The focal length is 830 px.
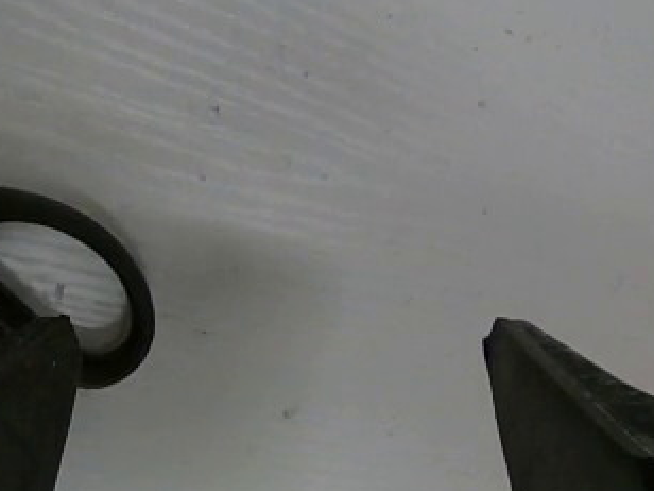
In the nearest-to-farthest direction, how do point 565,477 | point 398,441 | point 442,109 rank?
1. point 565,477
2. point 442,109
3. point 398,441

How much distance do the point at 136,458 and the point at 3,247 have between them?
0.06m

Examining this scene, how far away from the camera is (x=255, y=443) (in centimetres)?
21.2

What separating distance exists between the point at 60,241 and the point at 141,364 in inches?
1.42

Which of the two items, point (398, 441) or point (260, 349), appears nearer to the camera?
point (260, 349)

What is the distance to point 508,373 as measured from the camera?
13.8cm

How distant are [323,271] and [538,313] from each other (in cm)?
6.8

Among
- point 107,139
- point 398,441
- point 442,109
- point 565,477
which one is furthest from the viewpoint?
point 398,441

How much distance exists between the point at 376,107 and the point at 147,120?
0.05 meters

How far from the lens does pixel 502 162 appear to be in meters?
0.20

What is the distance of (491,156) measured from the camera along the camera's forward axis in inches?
7.96

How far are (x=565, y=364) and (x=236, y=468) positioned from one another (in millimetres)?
119

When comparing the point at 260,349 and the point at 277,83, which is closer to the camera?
the point at 277,83

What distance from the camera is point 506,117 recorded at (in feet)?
0.65

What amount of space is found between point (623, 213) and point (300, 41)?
0.347 ft

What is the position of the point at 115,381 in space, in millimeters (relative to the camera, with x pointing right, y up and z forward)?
(-47, -30, 184)

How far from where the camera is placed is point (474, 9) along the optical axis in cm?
18.5

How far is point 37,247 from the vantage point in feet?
0.56

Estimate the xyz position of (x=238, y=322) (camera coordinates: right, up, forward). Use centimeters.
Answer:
(-2.1, -1.8, 19.5)

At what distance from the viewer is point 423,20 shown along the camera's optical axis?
18.1cm

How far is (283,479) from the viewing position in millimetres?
220

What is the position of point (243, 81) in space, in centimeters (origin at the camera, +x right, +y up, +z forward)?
(-1.7, 3.4, 17.2)

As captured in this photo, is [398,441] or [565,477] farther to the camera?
[398,441]
